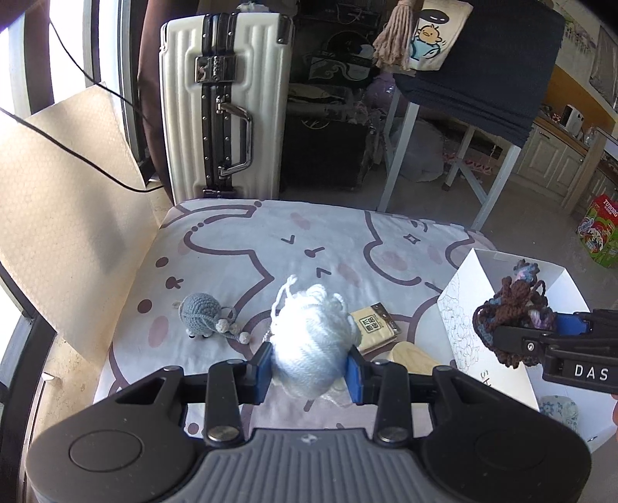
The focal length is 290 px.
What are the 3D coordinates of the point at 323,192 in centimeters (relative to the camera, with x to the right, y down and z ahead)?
(4.8, -29.0, 89.7)

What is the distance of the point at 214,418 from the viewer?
66 mm

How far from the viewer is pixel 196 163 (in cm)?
49.5

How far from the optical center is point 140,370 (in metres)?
0.30

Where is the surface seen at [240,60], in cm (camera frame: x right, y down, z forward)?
(-11.0, -36.0, 35.8)

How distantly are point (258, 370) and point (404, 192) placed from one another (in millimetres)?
1050

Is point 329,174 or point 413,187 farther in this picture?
point 413,187

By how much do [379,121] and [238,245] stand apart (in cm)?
74.2

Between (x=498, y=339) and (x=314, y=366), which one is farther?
(x=498, y=339)

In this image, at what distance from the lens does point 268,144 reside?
479 millimetres

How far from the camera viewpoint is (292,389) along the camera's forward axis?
12.2 centimetres

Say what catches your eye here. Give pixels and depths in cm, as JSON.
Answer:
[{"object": "grey crocheted mouse", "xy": [203, 313], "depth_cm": 31.4}, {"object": "tan packet", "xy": [377, 323], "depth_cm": 35.4}]

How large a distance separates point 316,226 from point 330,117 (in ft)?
1.61

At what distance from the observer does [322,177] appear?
0.88m

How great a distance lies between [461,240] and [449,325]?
0.26m

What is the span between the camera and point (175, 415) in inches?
2.79

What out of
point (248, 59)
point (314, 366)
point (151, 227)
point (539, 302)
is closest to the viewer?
point (314, 366)

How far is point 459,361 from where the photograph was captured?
1.138ft
